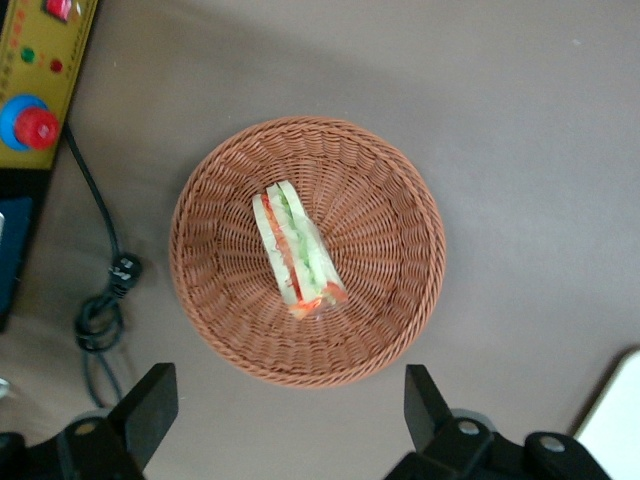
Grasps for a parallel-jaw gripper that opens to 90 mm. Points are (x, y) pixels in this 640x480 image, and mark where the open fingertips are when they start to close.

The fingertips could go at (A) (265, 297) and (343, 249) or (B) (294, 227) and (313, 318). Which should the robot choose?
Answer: A

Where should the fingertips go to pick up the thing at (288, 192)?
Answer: [[261, 275], [335, 241]]

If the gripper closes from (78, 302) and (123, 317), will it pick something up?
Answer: Yes

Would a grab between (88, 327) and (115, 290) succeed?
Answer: No

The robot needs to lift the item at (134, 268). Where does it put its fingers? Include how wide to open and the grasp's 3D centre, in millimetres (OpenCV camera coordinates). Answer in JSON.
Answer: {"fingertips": [[78, 300], [125, 318]], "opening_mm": 65, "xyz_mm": [-282, 82, 493]}

